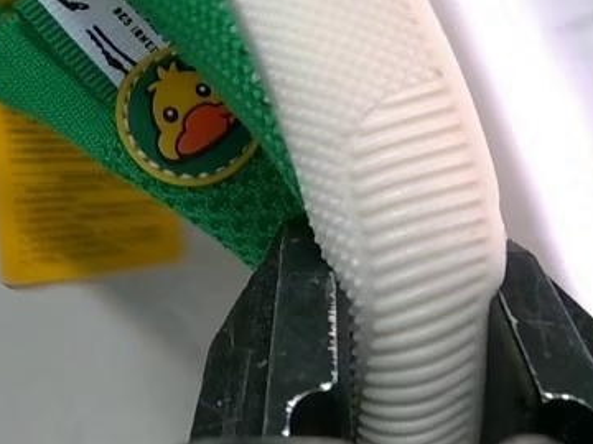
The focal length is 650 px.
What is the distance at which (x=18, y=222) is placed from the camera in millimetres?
161

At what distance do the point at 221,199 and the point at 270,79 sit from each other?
0.143 ft

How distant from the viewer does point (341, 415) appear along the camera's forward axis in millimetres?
62

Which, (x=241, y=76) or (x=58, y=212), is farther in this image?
(x=58, y=212)

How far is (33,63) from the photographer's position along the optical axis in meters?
0.14

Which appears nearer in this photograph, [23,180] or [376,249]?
[376,249]

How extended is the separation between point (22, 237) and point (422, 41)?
0.397ft

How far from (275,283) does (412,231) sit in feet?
0.05

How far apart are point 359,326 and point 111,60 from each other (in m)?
0.08

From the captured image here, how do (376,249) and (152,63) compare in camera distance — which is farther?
(152,63)

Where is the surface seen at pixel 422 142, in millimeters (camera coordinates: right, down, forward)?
(13, -9, 69)

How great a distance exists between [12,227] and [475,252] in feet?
0.41

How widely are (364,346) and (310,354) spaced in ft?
0.03

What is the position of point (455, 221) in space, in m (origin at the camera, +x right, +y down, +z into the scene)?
(0.017, 0.000, 0.068)

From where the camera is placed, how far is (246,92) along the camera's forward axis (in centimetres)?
8.1

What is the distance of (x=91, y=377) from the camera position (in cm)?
15.4

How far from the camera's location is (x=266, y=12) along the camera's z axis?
0.07 meters

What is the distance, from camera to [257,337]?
6.5 centimetres

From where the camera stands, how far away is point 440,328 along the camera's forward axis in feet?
0.23

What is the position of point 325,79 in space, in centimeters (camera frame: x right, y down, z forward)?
(0.3, -1.6, 7.1)

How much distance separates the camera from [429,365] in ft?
0.23
